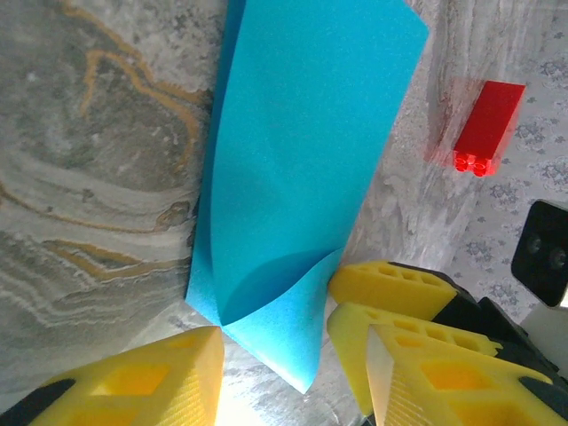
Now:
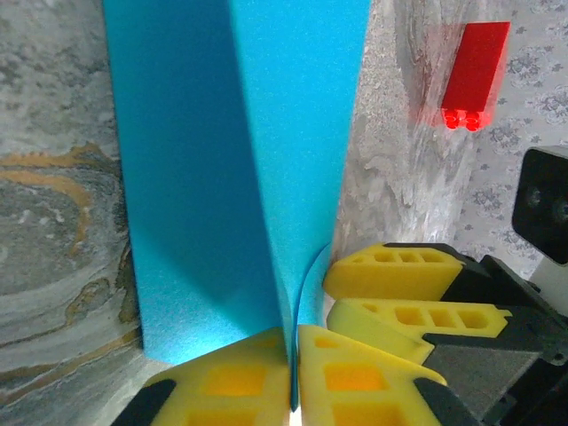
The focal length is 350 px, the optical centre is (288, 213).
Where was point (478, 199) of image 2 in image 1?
[471, 249]
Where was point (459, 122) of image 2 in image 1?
[467, 166]
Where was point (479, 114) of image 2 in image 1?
[487, 161]
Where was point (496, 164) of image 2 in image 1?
[492, 219]
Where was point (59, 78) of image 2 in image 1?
[205, 35]
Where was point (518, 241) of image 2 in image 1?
[503, 296]
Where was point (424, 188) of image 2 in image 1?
[427, 221]
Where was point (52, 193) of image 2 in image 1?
[177, 120]
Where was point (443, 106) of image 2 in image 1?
[455, 148]
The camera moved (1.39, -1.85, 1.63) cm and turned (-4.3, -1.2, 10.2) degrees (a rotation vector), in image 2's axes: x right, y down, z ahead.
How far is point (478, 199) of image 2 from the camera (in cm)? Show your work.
Same point in image 1: (471, 249)
Lens distortion: small
Without the rotation = (471, 249) rotated by (4.3, 1.2, -10.2) degrees = (481, 189)
Shift in y = 189 - 199 = -10 px
Pixels from centre = 189 - 213 = -24 px
Depth = (focal length * move down - pixels from centre * move ahead) / shift = (350 * (-1.85) - (-24) * 1.63) / (-10) = (-647.5 - (-39.12)) / (-10) = -608.38 / (-10) = 60.8 cm
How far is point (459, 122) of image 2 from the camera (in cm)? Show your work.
Same point in image 1: (467, 166)
Lens distortion: small
Without the rotation = (467, 166) rotated by (4.3, 1.2, -10.2) degrees = (465, 106)
Shift in y = 106 - 122 = -16 px
Pixels from centre = 106 - 213 = -107 px
Depth = (focal length * move down - pixels from centre * move ahead) / shift = (350 * (-1.85) - (-107) * 1.63) / (-16) = (-647.5 - (-174.41)) / (-16) = -473.09 / (-16) = 29.6 cm
